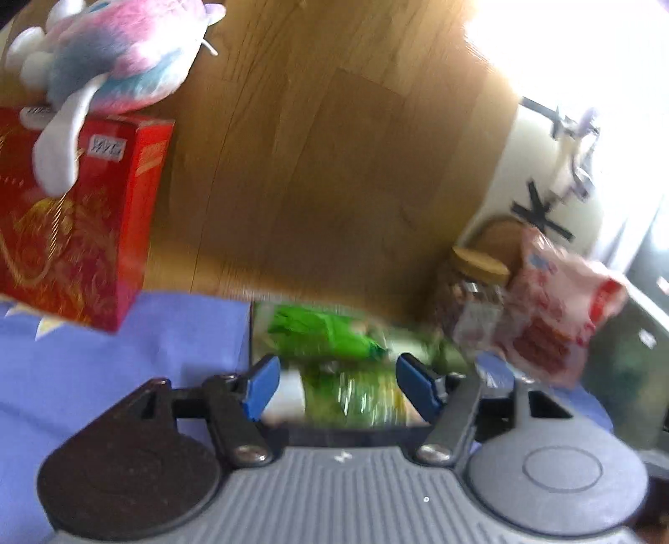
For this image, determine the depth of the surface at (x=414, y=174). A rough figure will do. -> 15 in
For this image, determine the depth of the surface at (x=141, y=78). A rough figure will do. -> 6 in
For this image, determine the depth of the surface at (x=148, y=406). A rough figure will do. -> 3 in
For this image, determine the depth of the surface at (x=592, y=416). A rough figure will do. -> 16 in
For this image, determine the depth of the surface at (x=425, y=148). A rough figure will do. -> 14 in
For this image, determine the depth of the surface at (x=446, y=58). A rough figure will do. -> 11 in
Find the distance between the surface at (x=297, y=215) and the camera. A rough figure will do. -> 15 in
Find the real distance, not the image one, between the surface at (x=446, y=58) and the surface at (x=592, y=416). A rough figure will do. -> 25 in
